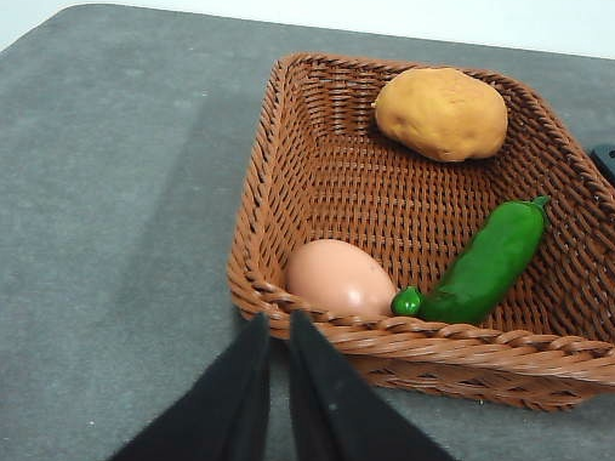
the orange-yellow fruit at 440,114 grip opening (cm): 6.3
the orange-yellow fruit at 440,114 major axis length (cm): 9.1
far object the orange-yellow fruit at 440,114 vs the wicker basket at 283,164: orange-yellow fruit
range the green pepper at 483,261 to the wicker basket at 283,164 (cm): 11.7
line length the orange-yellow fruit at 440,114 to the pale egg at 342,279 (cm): 17.9
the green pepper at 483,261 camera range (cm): 27.5
